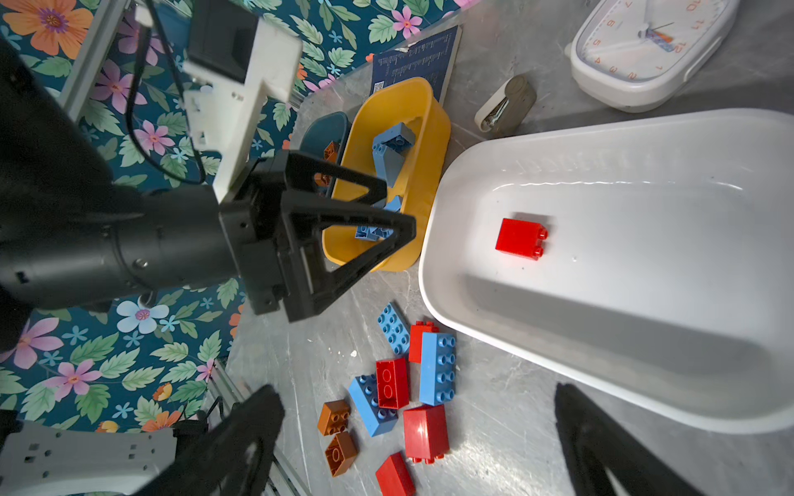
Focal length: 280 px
### Closer to the TCP: the yellow tub at (403, 102) or the white tub at (651, 305)?
white tub

### what's the side-to-side gap from the fingers to the light blue lego at (379, 419)
Answer in millimetres.
left 36

### Tool tip moves 100 millimetres along its heading. Still short of the light blue lego at (379, 419) afterwards?
yes

